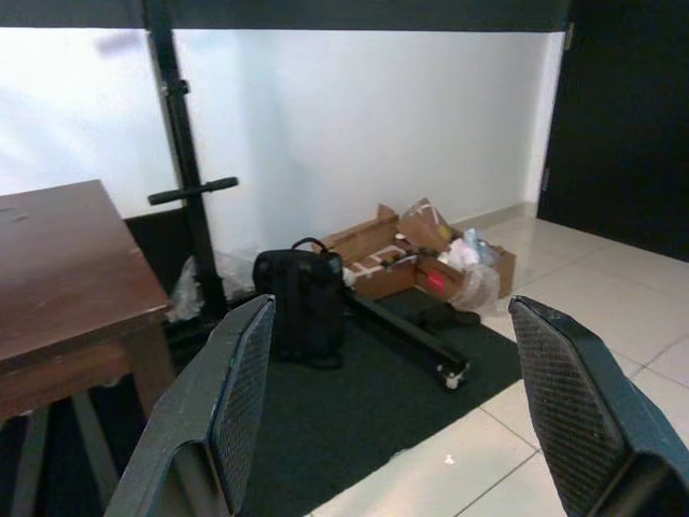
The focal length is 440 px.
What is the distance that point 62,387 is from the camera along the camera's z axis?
42.4 centimetres

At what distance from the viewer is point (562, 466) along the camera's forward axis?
83 mm

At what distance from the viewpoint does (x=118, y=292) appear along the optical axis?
47.3 centimetres

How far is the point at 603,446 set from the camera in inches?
2.73

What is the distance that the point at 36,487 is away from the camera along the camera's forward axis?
2.921ft

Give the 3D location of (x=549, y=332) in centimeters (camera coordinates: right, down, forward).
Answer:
(4.2, 1.6, 9.0)

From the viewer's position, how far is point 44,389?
0.41 m

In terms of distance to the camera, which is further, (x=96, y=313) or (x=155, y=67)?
(x=155, y=67)

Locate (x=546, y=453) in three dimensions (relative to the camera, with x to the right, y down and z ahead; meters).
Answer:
(0.042, 0.042, 0.090)

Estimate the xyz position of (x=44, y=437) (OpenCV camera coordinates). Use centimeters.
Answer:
(-68.8, 42.6, 100.3)

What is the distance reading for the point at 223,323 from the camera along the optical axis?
0.317 feet

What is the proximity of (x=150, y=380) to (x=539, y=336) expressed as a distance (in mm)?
457

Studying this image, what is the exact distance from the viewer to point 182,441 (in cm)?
6.6

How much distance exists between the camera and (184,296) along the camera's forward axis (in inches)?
50.31

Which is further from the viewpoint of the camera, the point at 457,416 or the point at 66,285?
the point at 457,416

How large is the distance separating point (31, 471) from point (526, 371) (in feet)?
3.83

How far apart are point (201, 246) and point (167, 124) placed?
32.7 cm

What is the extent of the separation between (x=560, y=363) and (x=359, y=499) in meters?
0.95

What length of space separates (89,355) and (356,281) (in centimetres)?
108.3

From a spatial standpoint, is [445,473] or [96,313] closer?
[96,313]

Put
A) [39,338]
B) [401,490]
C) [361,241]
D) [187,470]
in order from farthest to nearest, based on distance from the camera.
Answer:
[361,241] > [401,490] > [39,338] > [187,470]

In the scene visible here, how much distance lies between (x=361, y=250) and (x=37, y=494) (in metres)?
1.08

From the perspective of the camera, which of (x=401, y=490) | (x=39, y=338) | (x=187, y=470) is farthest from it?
(x=401, y=490)
